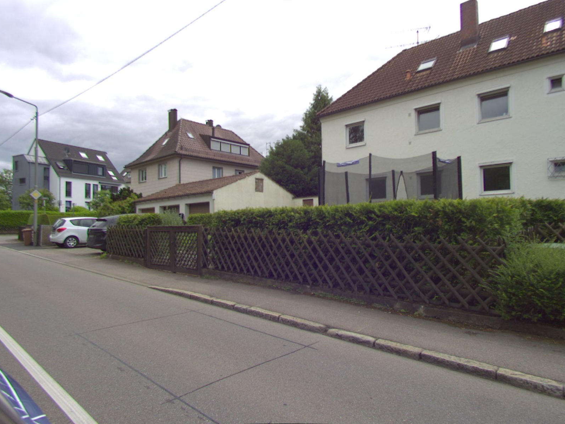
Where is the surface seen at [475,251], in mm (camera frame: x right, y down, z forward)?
(2907, 580, 5241)

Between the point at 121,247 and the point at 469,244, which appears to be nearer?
the point at 469,244

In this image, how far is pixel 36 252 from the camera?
1616cm

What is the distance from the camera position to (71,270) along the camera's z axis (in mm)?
10849

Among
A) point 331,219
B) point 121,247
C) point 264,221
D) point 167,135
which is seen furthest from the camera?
point 167,135

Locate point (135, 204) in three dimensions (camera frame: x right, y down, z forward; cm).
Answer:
(-970, -50, 2354)

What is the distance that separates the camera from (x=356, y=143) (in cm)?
1777

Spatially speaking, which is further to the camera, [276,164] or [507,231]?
[276,164]

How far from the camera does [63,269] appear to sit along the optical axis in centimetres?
1110

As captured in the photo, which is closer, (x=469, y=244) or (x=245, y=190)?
(x=469, y=244)

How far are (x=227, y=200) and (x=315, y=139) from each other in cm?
976

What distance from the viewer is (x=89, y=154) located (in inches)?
2449

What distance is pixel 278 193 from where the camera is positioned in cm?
2120

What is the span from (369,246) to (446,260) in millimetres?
1499

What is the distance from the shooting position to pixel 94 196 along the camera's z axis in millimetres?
58588

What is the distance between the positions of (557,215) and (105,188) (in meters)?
63.7

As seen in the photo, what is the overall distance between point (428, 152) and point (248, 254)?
34.9 ft

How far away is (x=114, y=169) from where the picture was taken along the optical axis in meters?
63.6

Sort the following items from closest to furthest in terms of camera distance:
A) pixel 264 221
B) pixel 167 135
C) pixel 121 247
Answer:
pixel 264 221
pixel 121 247
pixel 167 135

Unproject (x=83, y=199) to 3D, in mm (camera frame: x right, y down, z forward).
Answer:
(-31434, -1865, 56217)

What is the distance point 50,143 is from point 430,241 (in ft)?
218

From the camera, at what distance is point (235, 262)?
8472mm

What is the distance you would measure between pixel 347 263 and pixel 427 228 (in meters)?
1.64
